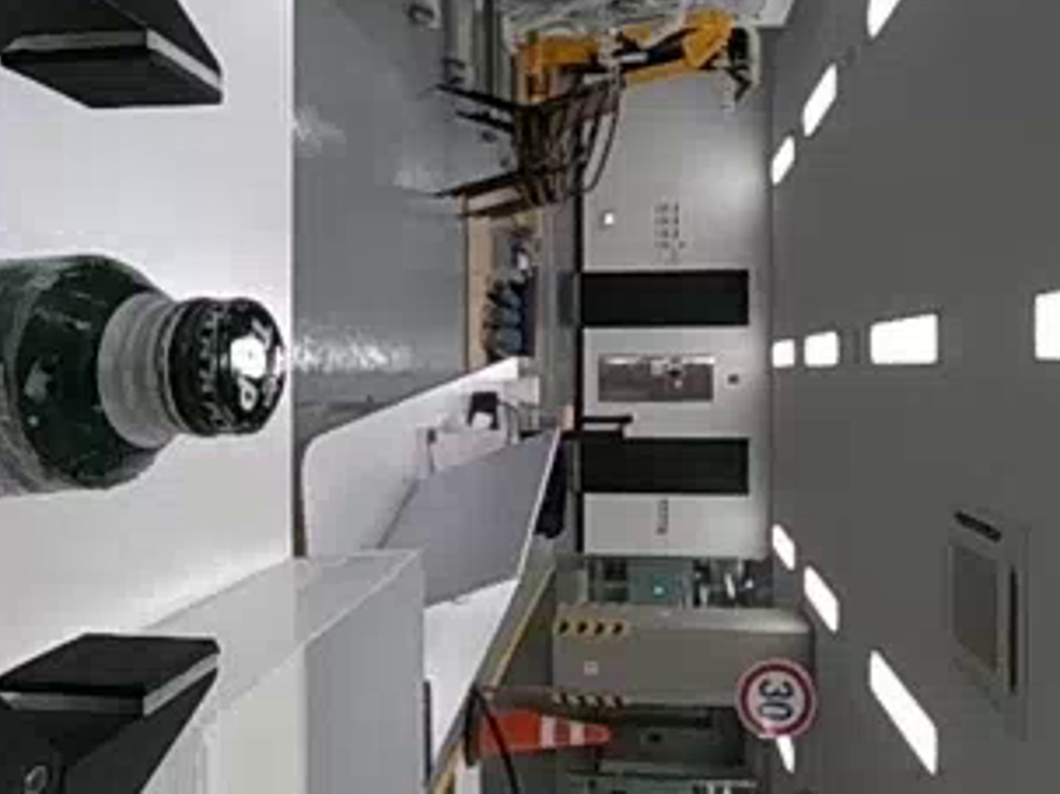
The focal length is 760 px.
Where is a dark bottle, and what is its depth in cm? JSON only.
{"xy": [99, 369], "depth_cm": 18.5}
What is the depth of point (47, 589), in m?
0.29
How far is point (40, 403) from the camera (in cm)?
18.0
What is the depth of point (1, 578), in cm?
27.1
